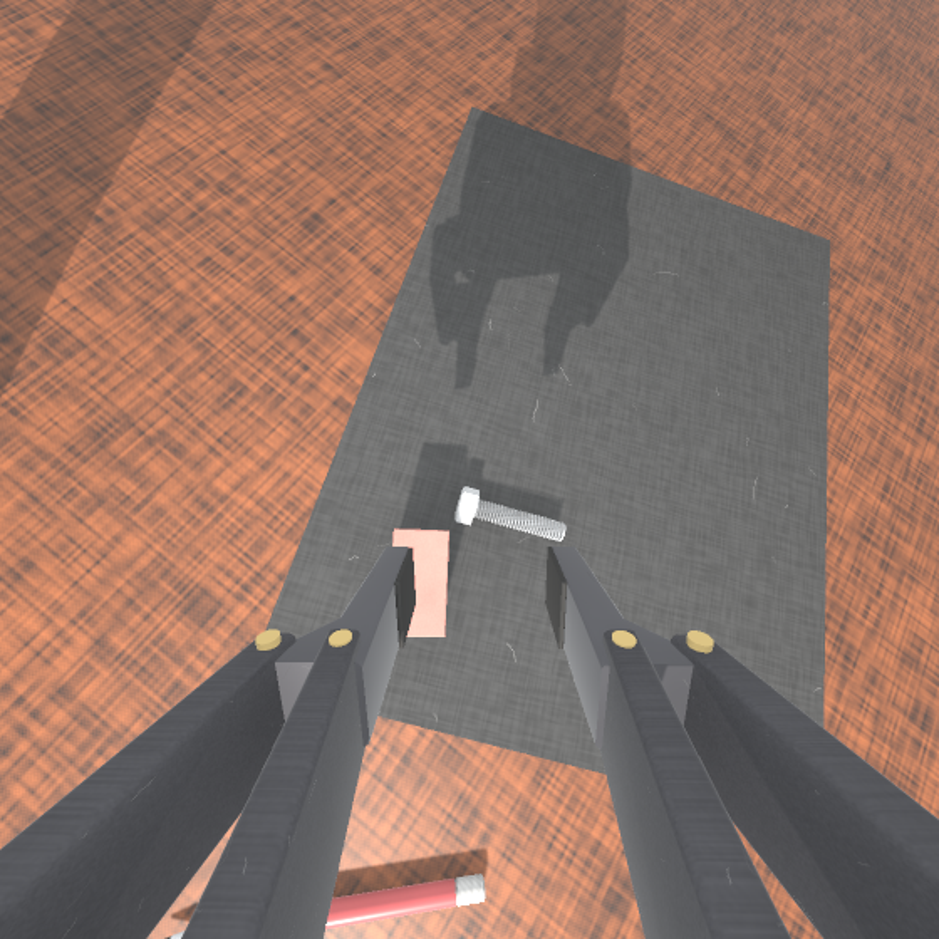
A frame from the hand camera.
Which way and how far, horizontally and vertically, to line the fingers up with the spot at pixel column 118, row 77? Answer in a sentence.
Lining up the fingers on the spot at pixel column 118, row 77 means moving them 0.261m to the left and 0.273m up.

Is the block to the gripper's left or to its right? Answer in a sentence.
With the gripper as reference, the block sits to the left.

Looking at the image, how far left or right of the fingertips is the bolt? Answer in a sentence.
The left/right gap between the gripper fingers and the bolt measures 0.015m to the right.

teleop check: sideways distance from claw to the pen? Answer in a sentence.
The lateral move that lines the hand up with the pen is 0.035m to the left.

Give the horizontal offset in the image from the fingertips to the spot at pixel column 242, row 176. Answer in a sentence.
The horizontal offset in the image from the tool tip to the spot at pixel column 242, row 176 is 0.168m to the left.

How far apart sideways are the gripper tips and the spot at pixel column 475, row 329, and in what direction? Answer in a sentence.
Compared with the fingertips, the spot at pixel column 475, row 329 sits off to the side by 0.003m to the left.

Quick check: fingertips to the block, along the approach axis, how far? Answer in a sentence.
Counting only the direction the gripper points, the block is ahead of the jaw tips by 0.043m.

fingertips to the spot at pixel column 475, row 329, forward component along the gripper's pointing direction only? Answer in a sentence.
Only counting the approach direction, the spot at pixel column 475, row 329 is forward of the fingertip plane by 0.160m.

